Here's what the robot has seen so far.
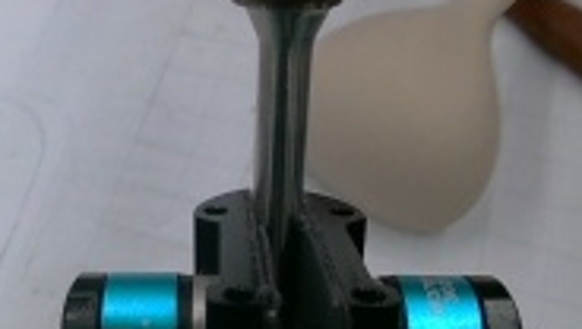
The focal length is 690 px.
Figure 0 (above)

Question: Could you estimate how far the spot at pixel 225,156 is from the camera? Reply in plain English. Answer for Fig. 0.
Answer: The camera is separated from the spot at pixel 225,156 by 28.0 centimetres.

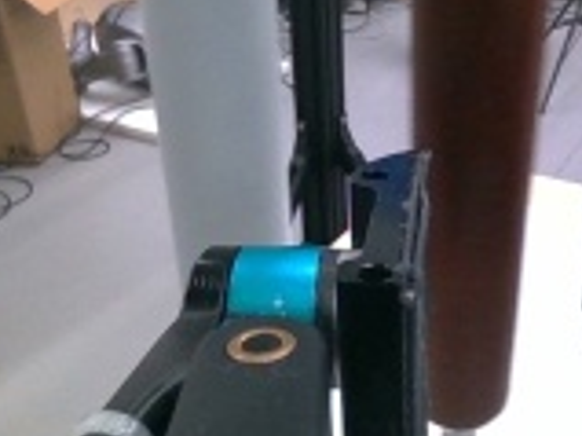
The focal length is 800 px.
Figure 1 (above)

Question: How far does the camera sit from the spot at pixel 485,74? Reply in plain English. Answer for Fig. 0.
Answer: The camera's distance to the spot at pixel 485,74 comes out to 24.9 centimetres.

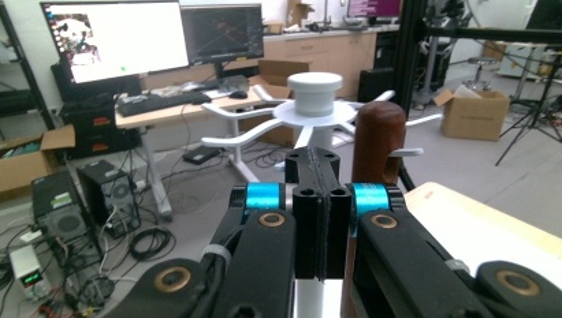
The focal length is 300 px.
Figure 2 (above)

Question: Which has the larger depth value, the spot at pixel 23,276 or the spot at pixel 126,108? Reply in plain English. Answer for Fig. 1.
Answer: Of the spot at pixel 23,276 and the spot at pixel 126,108, the one sitting further away is the spot at pixel 126,108.

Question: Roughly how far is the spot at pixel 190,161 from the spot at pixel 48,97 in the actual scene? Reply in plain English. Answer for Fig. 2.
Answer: The spot at pixel 190,161 and the spot at pixel 48,97 are 129.3 centimetres apart.

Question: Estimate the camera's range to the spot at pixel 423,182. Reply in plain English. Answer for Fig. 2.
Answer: The spot at pixel 423,182 sits 202.4 centimetres from the camera.

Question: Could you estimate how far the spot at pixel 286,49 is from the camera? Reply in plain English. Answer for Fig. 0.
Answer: The spot at pixel 286,49 sits 9.2 centimetres from the camera.

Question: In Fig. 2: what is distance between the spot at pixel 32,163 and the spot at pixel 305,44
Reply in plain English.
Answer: From the spot at pixel 32,163 to the spot at pixel 305,44 it is 243.8 centimetres.

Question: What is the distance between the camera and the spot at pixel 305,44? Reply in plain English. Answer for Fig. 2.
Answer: The spot at pixel 305,44 sits 296.6 centimetres from the camera.

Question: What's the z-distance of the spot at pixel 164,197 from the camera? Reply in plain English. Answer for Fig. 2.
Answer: The estimated depth of the spot at pixel 164,197 from the camera is 180.2 centimetres.

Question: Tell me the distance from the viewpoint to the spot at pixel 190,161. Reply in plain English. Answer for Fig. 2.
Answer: Measured from the camera, the spot at pixel 190,161 is 233.7 centimetres away.

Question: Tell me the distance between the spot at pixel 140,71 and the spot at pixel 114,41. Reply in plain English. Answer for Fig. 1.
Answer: The segment joining the spot at pixel 140,71 and the spot at pixel 114,41 has a length of 12.3 centimetres.

